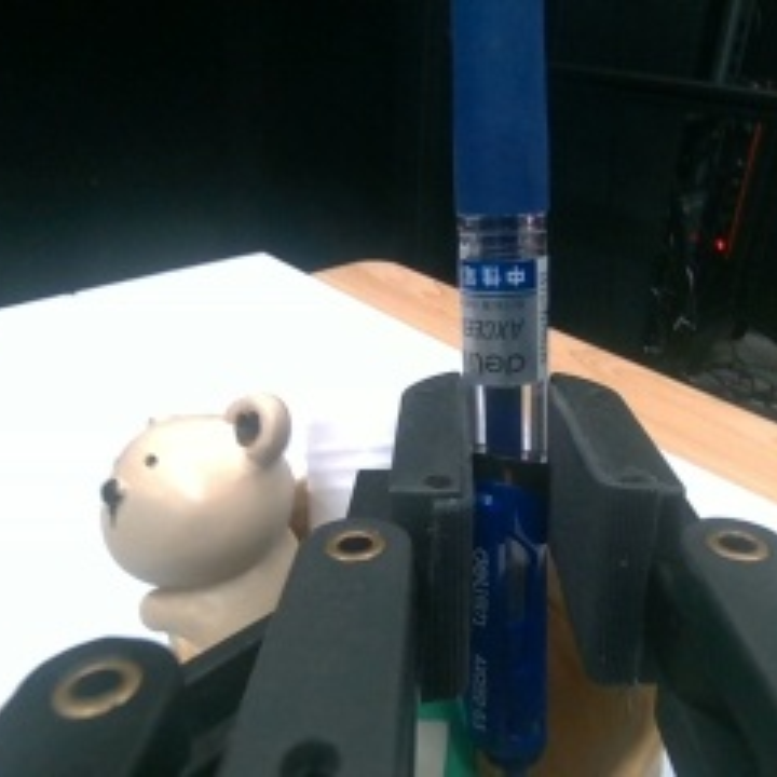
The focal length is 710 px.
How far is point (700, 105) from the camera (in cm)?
95.5
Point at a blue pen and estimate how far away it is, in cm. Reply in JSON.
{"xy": [503, 111], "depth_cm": 8.3}
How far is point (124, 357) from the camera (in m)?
0.334
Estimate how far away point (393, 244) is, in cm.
135.9
